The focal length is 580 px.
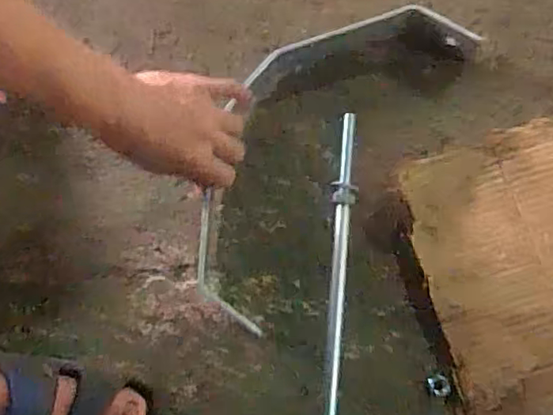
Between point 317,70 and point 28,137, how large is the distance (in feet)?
1.030

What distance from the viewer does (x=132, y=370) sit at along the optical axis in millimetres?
579

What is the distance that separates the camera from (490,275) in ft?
1.890

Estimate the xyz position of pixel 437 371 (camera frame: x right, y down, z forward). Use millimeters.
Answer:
(155, 158, 562)

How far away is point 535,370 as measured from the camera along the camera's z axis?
55.2 cm

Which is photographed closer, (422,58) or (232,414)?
(232,414)

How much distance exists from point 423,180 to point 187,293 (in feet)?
0.884

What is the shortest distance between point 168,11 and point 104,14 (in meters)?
0.073

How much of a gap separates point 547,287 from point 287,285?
0.258m

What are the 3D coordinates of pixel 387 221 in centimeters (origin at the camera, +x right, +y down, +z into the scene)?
(11.3, 1.4, 59.4)

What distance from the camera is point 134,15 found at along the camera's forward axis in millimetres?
674

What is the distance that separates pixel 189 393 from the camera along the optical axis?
0.577m

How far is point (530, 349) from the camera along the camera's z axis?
55.6cm

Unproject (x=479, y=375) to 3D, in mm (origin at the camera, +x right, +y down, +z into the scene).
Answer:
(195, 162, 560)

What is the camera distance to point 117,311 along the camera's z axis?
0.596m

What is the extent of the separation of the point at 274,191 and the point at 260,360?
6.85 inches

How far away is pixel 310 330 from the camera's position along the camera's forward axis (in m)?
0.577

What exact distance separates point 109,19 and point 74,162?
7.06 inches

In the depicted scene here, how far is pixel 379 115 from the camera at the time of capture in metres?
0.627
